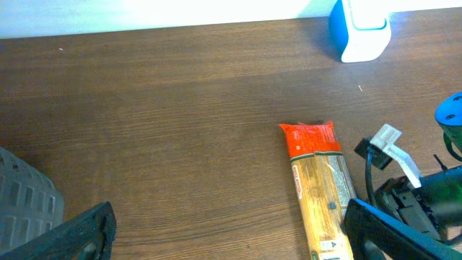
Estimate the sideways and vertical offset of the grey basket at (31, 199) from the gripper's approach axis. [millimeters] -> 223 mm to the left / 110 mm down
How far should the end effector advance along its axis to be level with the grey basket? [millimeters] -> ~127 mm
